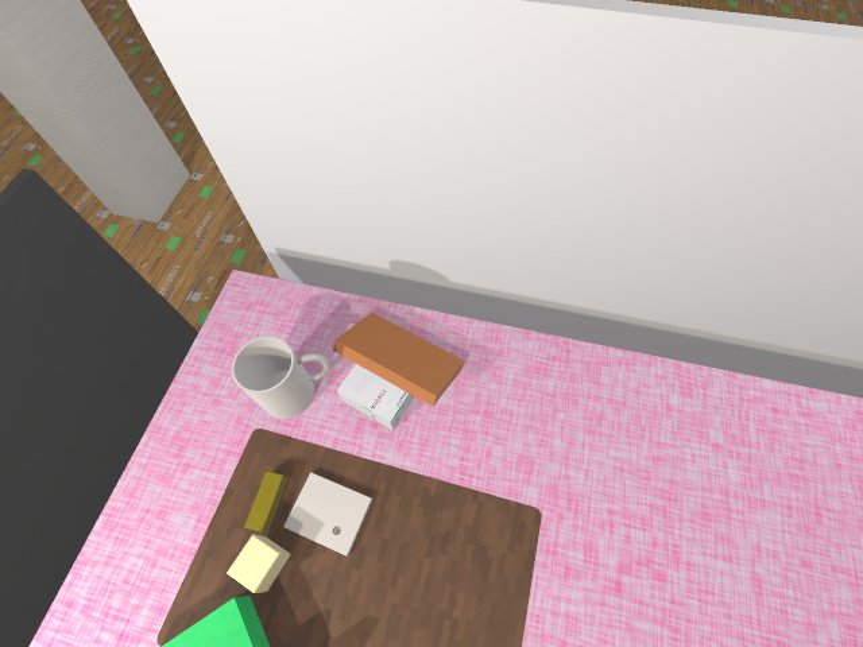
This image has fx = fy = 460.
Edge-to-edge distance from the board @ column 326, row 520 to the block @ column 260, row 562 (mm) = 21
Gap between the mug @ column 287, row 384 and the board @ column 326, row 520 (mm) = 88
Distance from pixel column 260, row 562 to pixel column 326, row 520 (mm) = 90
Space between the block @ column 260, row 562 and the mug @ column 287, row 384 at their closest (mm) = 157
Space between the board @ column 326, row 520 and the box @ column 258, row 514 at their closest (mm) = 20
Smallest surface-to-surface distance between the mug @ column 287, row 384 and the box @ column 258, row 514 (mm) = 78
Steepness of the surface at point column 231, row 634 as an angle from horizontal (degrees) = 0
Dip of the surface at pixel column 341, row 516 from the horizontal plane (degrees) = 0
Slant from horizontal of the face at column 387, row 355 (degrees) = 30
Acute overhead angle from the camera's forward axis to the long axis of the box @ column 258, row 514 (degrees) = 15
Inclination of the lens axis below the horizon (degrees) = 62
